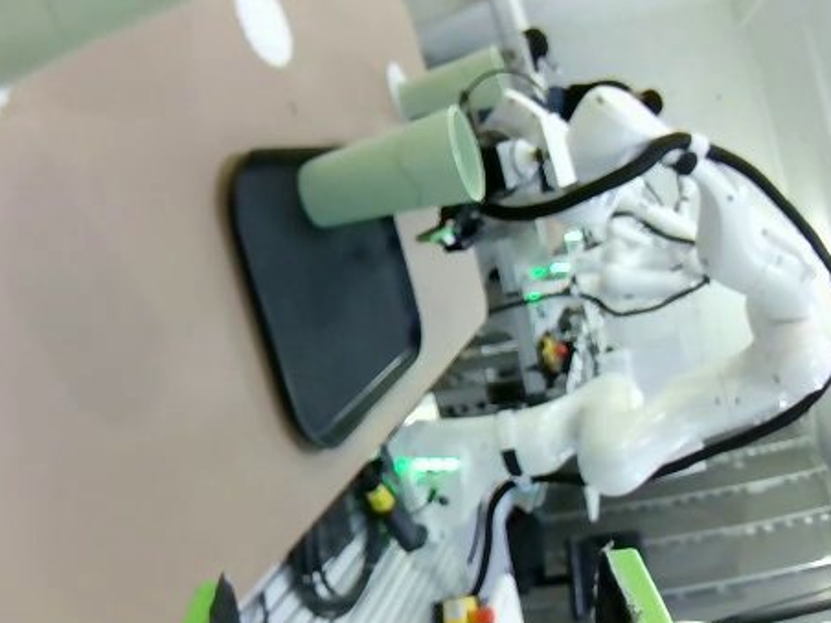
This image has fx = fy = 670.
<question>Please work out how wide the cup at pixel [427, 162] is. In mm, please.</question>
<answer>Around 69 millimeters across.</answer>
